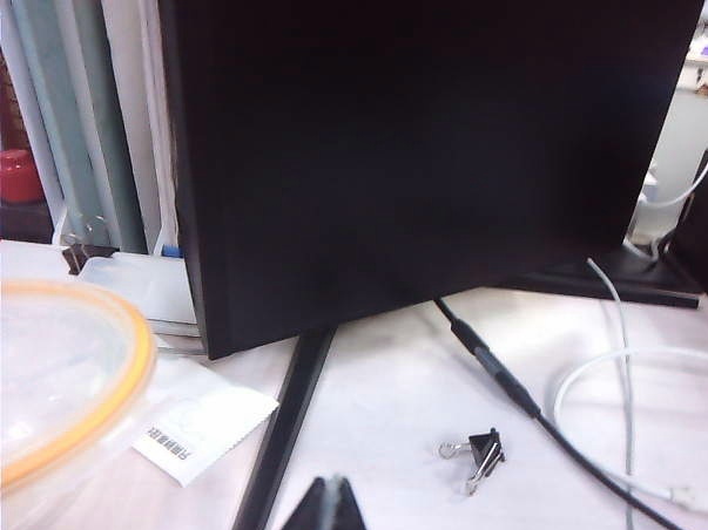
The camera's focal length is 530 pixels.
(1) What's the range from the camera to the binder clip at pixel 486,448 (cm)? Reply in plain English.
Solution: Roughly 30 cm.
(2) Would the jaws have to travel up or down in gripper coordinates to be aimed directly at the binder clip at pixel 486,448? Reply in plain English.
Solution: You'd move down.
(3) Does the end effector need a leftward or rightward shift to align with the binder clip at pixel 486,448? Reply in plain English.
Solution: Right, that's it.
